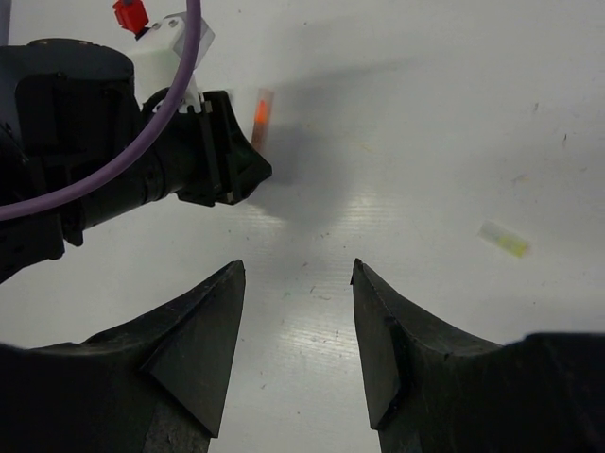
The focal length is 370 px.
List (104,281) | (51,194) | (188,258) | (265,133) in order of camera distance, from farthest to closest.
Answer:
(104,281) → (188,258) → (265,133) → (51,194)

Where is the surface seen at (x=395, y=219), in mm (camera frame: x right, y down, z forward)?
(83, -5, 363)

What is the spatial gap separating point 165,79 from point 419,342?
0.950 ft

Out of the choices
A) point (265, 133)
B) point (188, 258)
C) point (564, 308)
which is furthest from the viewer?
point (188, 258)

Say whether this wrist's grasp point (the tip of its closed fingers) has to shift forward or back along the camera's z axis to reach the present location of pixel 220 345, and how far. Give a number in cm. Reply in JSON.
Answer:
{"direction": "back", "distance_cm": 3.7}

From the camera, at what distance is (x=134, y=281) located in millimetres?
499

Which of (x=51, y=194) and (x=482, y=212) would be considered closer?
(x=51, y=194)

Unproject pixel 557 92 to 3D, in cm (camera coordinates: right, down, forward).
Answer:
(21.1, -11.2, 31.3)

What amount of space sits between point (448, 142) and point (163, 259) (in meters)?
0.37

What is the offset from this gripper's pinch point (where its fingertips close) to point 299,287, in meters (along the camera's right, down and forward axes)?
(-0.007, 0.049, 0.251)

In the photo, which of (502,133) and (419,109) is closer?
(502,133)

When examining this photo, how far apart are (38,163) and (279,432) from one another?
34.7cm

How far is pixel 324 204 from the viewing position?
15.50 inches

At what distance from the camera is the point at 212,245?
0.45 m

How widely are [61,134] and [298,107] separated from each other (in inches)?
9.95

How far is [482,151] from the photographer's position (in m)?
0.34

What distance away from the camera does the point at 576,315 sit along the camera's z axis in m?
0.30

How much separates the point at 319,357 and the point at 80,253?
0.40 metres

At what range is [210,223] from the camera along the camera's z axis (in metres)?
0.45

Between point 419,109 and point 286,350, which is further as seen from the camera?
point 286,350

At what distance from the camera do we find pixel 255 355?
417 millimetres

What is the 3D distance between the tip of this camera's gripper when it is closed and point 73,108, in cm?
16.0

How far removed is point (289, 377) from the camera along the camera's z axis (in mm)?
399

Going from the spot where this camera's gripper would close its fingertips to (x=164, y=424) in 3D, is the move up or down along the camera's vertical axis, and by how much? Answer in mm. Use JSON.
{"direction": "down", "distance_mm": 21}

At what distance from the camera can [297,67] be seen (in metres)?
0.41

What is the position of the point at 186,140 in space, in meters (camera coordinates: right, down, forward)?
(-0.102, -0.069, 0.305)

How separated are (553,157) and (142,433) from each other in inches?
13.93
